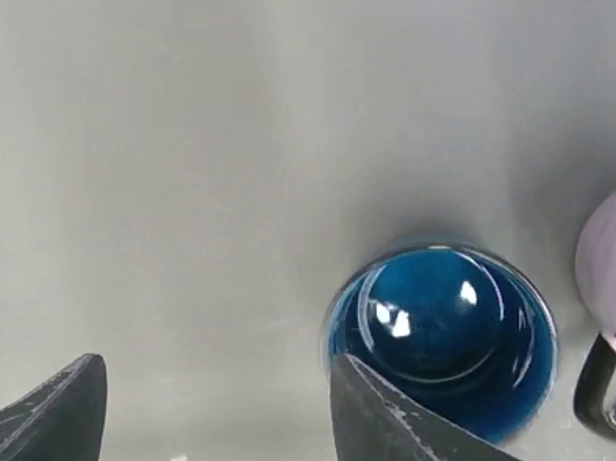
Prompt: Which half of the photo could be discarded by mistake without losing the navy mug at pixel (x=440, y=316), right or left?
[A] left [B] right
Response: [A] left

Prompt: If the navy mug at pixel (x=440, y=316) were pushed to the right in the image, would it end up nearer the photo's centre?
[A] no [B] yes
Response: [A] no

